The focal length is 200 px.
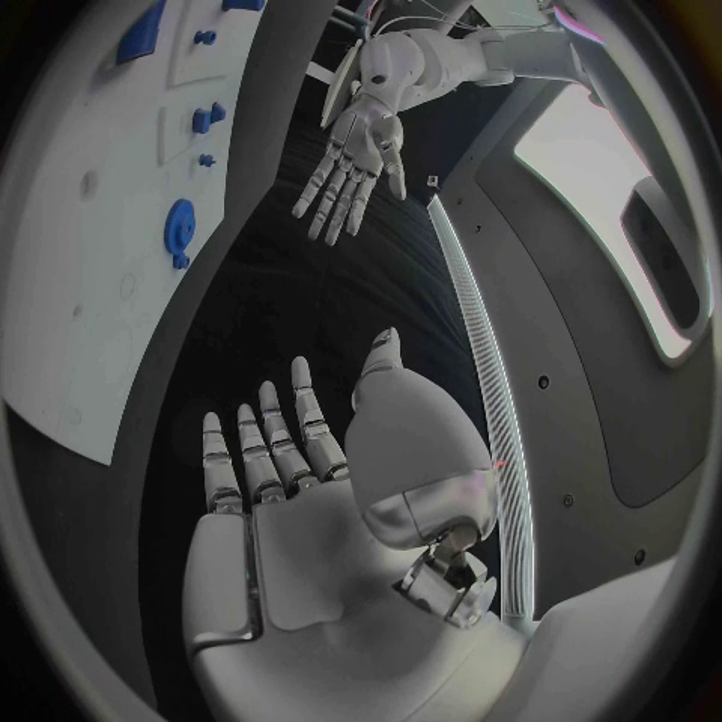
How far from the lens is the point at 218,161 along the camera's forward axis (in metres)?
0.21

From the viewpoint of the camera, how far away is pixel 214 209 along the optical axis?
27.5cm

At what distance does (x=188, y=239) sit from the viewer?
0.20 metres

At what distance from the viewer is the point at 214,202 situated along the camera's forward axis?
10.30 inches

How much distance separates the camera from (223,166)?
0.23 metres

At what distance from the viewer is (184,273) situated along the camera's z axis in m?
0.25
